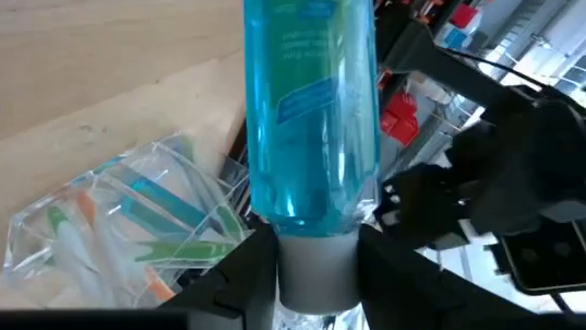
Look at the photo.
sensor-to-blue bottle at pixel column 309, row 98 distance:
0.083 m
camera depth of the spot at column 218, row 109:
0.417 m
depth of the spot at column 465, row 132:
0.234 m
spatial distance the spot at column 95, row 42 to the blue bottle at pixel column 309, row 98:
0.135 m
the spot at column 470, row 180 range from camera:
0.222 m
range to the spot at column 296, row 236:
0.088 m
